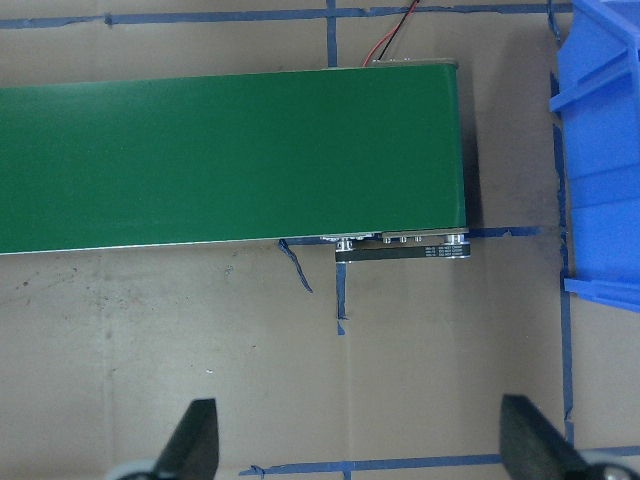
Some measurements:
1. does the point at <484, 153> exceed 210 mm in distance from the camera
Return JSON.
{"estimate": true}
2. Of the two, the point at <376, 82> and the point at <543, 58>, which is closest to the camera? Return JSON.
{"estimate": "point at <376, 82>"}
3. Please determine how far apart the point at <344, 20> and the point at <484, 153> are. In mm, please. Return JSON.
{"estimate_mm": 204}
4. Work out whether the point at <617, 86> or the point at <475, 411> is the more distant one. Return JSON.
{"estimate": "point at <475, 411>"}
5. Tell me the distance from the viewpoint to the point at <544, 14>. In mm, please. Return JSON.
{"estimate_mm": 496}
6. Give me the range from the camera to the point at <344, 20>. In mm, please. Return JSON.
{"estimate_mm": 492}
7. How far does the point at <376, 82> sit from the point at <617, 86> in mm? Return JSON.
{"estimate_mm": 203}
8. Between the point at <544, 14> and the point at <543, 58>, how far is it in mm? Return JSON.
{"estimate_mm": 48}
